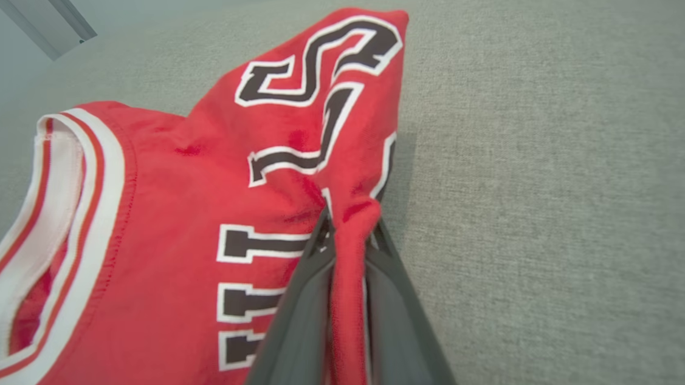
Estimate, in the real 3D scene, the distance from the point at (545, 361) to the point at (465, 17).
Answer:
~22.1 centimetres
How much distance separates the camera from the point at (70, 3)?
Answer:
~76.8 centimetres
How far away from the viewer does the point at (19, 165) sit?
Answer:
~23.7 centimetres
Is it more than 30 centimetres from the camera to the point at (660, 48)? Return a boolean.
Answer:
false
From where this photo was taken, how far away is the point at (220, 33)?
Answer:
~29.8 centimetres
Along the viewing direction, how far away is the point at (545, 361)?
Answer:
~9.7 centimetres
